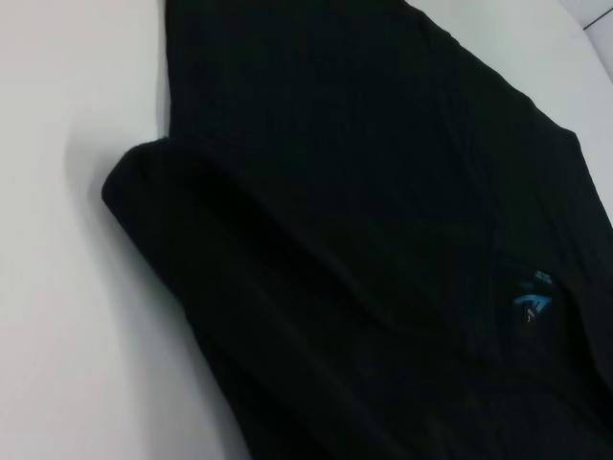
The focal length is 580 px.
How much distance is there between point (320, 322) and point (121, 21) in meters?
0.15

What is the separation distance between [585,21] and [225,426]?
1097 millimetres

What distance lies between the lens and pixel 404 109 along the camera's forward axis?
40.2 cm

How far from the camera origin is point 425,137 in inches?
15.83

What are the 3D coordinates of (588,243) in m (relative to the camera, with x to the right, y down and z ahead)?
(0.253, 0.009, 0.516)

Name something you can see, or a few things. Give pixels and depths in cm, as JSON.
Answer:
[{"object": "white table", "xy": [66, 287], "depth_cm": 18.0}, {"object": "black shirt", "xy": [383, 240], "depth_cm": 30.5}, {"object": "neck label", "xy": [530, 297], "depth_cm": 39.0}]

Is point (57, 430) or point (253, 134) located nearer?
point (57, 430)

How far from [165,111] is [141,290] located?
0.09 m

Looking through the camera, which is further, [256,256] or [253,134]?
[253,134]

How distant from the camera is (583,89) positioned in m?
0.82

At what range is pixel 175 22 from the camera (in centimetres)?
27.6

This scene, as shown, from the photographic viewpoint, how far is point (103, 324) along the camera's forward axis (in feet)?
0.60

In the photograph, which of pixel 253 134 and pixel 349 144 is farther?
pixel 349 144

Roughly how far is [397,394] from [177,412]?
0.335 feet

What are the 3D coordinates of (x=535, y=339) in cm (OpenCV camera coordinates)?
(14.8, 6.7, 36.8)

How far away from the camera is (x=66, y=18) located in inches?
9.17

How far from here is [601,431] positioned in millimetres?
370

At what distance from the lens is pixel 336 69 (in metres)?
0.36
